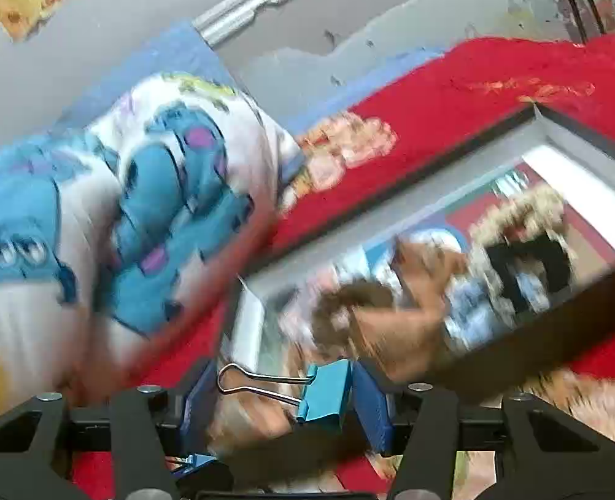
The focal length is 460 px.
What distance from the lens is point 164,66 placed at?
44.45 inches

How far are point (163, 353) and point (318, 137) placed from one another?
46.3 cm

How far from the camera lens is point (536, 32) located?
1.256 meters

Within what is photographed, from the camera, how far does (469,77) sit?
1.959 feet

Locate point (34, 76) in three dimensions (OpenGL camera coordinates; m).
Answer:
(-0.775, 0.502, -1.073)

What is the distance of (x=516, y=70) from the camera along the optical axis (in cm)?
52.6

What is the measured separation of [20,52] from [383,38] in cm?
105.2

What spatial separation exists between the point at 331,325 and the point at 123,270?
27.9cm

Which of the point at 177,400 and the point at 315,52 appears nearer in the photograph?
the point at 177,400

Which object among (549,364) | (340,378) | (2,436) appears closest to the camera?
(2,436)

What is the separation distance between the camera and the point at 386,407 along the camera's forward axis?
0.097m

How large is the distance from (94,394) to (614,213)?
0.493 metres

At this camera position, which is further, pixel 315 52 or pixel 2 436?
pixel 315 52

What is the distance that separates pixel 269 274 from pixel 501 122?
0.251 metres

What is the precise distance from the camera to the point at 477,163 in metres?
0.368

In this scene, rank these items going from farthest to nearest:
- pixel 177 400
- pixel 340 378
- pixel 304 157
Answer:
pixel 304 157 > pixel 340 378 > pixel 177 400

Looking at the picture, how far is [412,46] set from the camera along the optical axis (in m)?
1.223

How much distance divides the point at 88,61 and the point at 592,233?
1264mm

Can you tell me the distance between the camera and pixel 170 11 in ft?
3.575

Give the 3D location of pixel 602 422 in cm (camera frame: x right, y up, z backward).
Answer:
(13.3, -7.6, -16.3)

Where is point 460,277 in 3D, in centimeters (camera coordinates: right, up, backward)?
(9.5, -1.7, -27.3)

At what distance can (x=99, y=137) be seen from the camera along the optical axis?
0.624 metres

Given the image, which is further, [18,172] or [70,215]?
[18,172]
